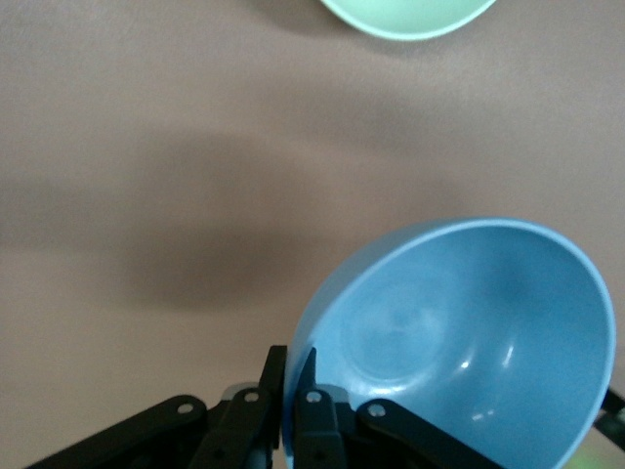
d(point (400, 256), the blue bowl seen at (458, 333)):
5.5 cm
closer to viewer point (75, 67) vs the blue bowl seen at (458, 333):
the blue bowl seen at (458, 333)
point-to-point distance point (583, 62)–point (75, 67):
33.6 cm
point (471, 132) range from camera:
27.8 cm
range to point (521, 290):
16.4 cm
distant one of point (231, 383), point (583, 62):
point (231, 383)
